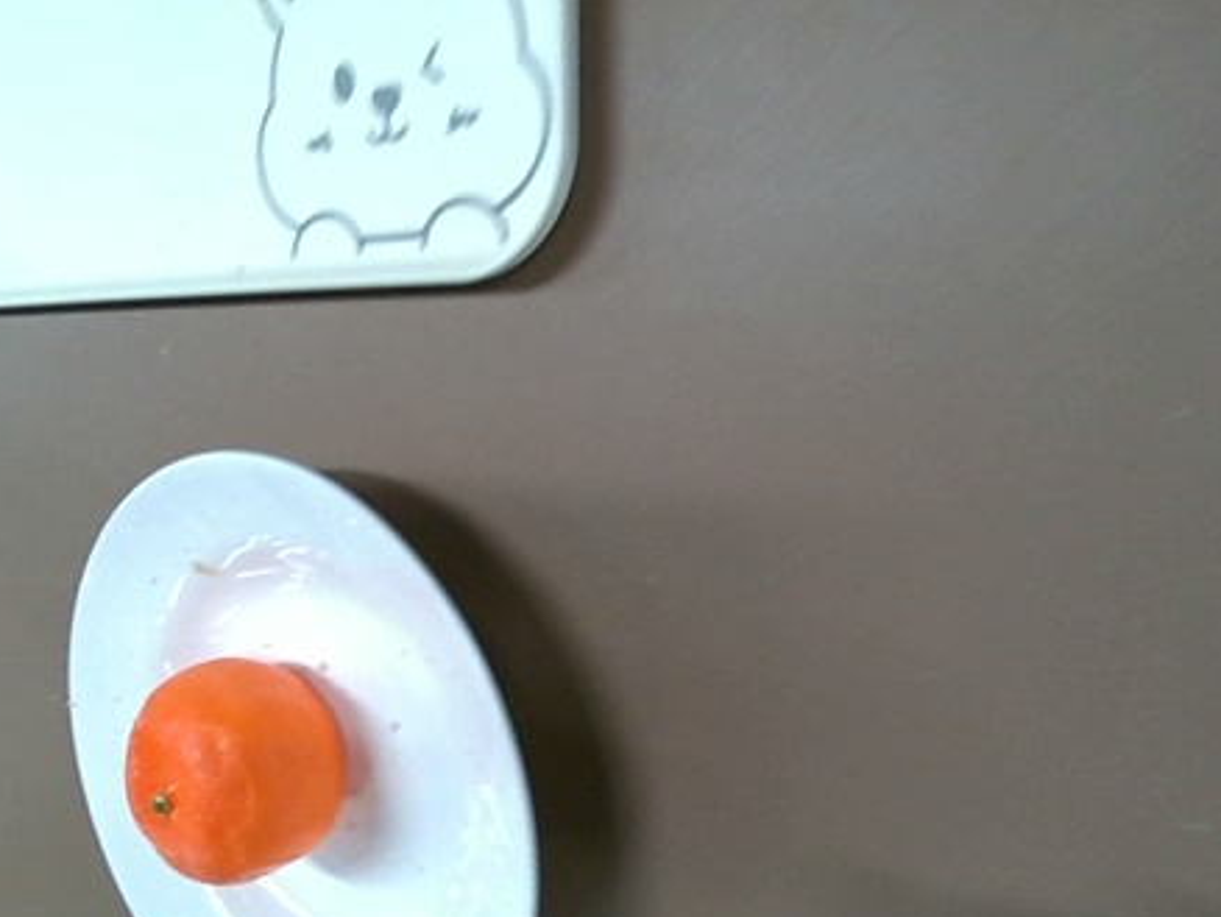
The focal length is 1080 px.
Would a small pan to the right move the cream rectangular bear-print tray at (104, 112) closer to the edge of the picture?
yes
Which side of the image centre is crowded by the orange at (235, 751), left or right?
left
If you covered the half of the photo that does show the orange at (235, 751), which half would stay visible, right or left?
right
